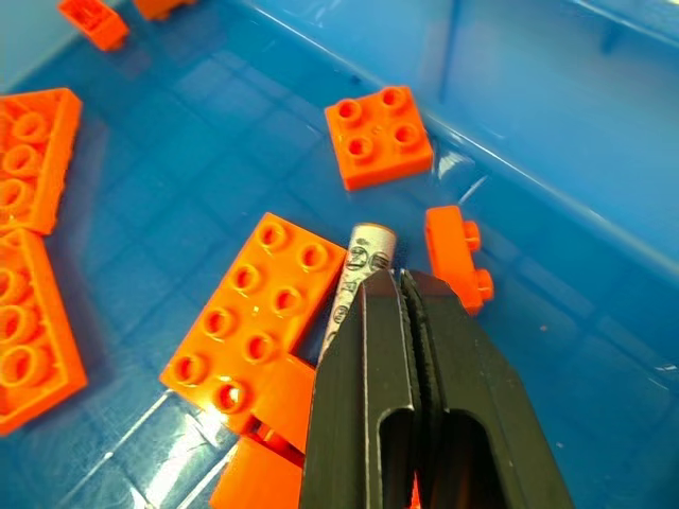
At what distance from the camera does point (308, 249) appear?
13.1 cm.
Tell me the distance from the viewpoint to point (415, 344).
7.3 cm.
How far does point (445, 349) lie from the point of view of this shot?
6.7 cm.
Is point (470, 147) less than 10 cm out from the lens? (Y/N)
N.
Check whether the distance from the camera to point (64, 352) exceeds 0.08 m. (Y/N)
Y.
